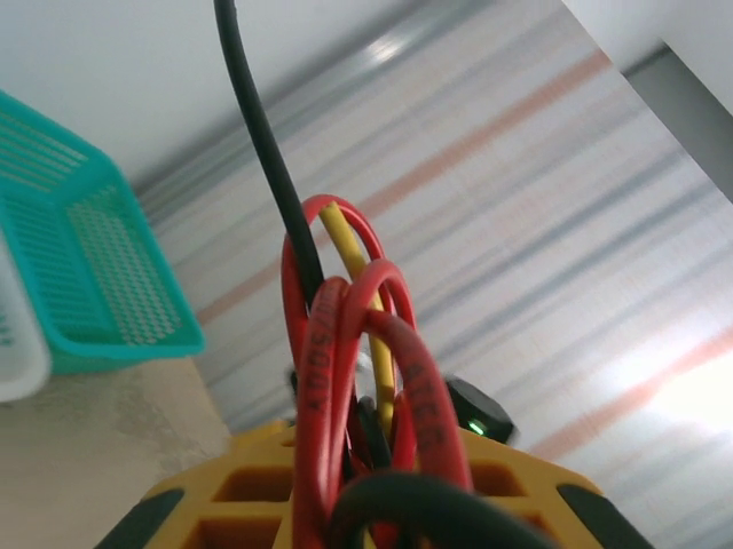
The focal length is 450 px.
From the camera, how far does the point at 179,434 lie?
62.4cm

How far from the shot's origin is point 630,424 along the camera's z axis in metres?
0.74

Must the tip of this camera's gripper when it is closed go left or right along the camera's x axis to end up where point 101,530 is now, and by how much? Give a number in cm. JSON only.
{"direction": "left", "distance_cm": 25.5}

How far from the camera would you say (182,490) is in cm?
6.4

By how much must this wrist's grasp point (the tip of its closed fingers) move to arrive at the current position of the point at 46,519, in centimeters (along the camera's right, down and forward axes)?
(-27.8, 18.4, 29.5)

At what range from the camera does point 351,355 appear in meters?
0.07

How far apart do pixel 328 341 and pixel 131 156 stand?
92.3cm

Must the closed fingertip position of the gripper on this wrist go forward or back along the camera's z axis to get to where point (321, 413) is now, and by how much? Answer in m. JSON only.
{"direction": "back", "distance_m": 0.032}

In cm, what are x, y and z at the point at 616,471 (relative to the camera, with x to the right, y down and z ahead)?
(42.3, 33.2, 73.2)

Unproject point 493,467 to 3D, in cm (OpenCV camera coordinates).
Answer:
(2.1, 3.1, 7.1)

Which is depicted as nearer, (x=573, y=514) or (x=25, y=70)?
(x=573, y=514)

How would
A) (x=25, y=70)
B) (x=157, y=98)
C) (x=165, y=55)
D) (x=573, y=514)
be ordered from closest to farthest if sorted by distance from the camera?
1. (x=573, y=514)
2. (x=25, y=70)
3. (x=165, y=55)
4. (x=157, y=98)

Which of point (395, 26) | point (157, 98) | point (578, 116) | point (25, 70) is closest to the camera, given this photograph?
point (25, 70)

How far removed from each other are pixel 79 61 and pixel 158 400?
1.625ft

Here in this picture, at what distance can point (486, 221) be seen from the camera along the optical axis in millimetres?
814

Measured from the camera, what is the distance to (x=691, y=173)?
78.0 centimetres

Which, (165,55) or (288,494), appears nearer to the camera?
(288,494)

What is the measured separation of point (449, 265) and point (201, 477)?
2.520 feet

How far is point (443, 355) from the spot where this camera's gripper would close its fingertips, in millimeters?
722

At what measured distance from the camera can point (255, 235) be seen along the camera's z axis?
2.861 ft

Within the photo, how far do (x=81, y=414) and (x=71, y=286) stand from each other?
0.19 meters

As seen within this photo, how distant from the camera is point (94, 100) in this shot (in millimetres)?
697

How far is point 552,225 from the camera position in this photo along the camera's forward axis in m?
0.80

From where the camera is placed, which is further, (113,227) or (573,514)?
(113,227)

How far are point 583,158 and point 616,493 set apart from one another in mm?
578

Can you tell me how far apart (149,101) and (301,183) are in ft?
0.98

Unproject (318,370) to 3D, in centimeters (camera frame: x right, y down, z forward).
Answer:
(-0.6, 1.4, 6.5)
